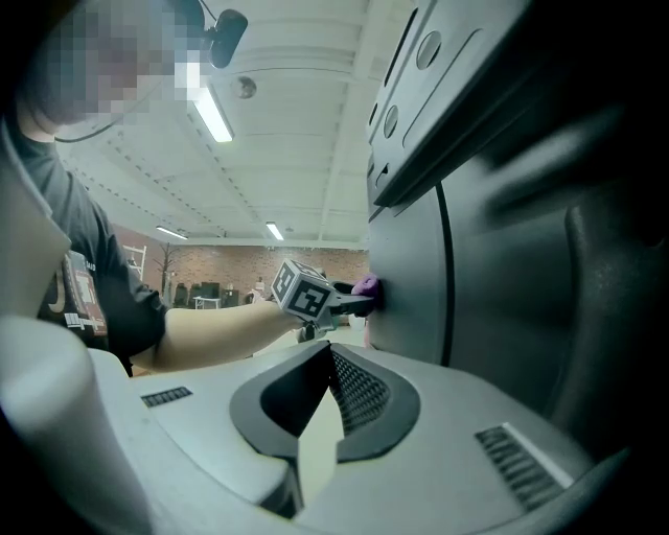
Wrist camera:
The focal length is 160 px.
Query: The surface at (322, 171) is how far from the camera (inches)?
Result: 81.4 inches
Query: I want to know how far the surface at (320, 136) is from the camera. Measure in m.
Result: 1.480 meters
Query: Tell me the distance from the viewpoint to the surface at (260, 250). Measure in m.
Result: 4.366 meters
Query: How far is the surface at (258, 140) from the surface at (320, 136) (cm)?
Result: 73.3 centimeters
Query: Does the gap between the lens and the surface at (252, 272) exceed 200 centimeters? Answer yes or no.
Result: Yes
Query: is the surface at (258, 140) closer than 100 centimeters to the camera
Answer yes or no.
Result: No
